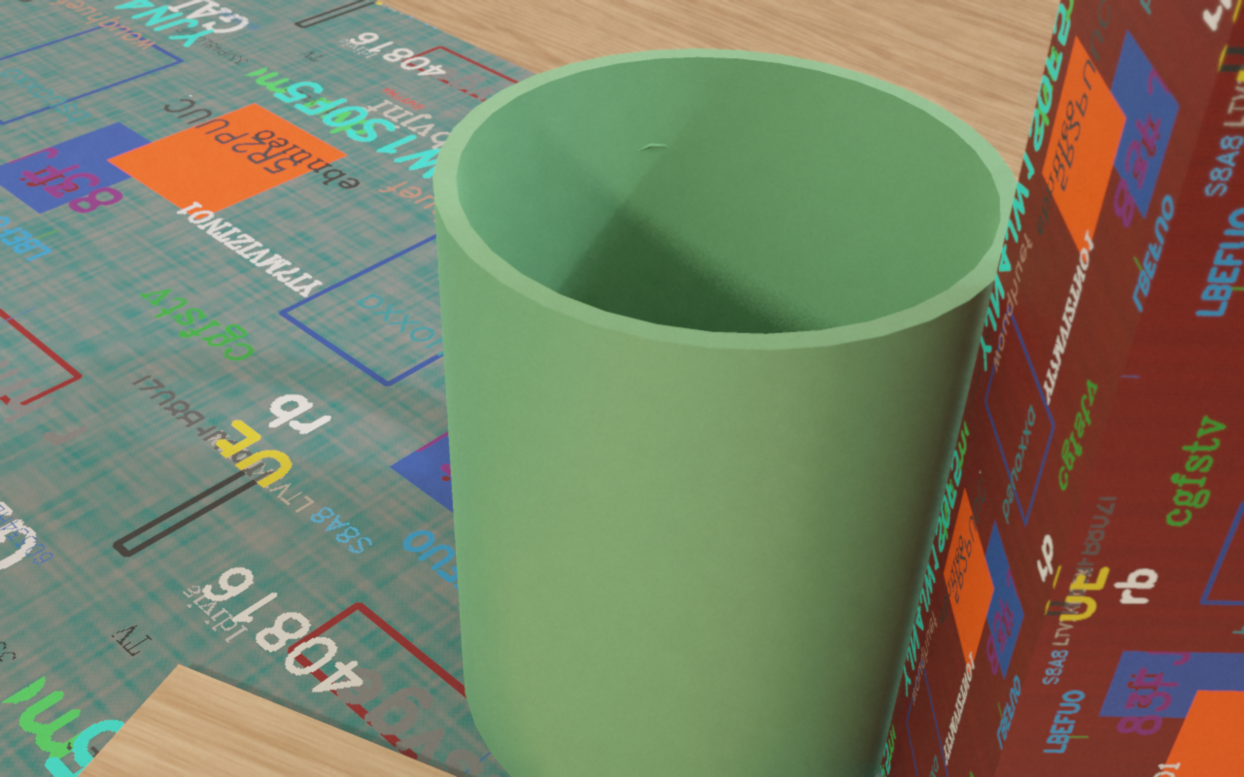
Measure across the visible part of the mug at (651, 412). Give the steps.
Physical span ≈ 6.9 cm
Edges: (447, 412), (962, 412)
Span in pixels = 962 - 447 = 515 px
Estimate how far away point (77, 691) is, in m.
0.235
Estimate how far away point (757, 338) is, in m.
0.157
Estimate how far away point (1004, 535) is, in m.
0.160
